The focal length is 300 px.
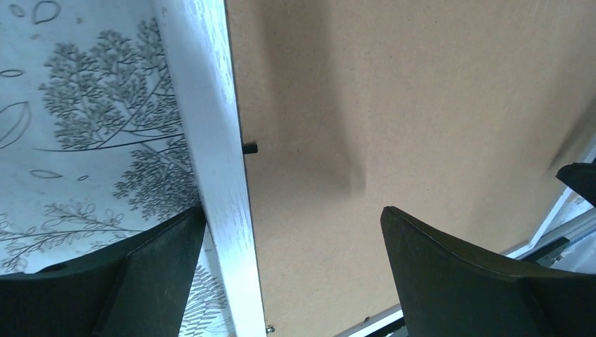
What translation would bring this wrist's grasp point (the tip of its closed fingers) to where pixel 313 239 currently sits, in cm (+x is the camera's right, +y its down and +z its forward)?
(1.0, 2.0, 2.7)

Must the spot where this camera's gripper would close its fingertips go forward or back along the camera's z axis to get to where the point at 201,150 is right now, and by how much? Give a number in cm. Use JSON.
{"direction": "back", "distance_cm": 3.3}

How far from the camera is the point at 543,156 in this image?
0.252m

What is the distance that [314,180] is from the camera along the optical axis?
0.504 feet

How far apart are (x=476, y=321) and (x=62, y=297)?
0.295 feet

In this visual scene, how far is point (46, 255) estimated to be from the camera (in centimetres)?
12.9

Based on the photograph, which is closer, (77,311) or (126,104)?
(77,311)

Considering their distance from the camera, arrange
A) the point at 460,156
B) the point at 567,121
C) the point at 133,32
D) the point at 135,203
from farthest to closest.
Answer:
the point at 567,121 → the point at 460,156 → the point at 135,203 → the point at 133,32

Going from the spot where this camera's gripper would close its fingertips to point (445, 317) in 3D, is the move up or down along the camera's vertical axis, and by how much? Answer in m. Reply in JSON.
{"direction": "down", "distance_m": 0.023}

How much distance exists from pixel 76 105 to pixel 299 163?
0.089m

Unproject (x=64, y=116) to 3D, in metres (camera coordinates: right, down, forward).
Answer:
(-0.082, -0.019, 0.104)

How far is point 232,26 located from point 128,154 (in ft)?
0.214

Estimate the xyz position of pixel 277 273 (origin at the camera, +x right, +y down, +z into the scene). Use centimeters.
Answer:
(-1.3, 6.0, 17.9)

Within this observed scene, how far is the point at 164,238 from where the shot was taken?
0.102 meters

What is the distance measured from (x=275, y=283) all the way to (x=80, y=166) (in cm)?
12.0

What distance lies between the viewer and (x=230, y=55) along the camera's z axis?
108 millimetres

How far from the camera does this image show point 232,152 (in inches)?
4.81

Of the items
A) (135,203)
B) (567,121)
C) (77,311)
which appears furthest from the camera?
(567,121)

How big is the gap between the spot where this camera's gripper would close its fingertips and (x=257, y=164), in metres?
0.031

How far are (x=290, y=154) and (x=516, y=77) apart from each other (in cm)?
14.7

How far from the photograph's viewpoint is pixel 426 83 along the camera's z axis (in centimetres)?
15.1

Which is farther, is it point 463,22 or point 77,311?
point 463,22

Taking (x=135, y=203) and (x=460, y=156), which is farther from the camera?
(x=460, y=156)

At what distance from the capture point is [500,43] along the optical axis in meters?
0.158

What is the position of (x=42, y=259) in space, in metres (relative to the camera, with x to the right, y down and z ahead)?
(-0.111, 0.038, 0.129)

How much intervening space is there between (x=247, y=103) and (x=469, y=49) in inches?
4.56

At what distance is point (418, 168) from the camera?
183 mm
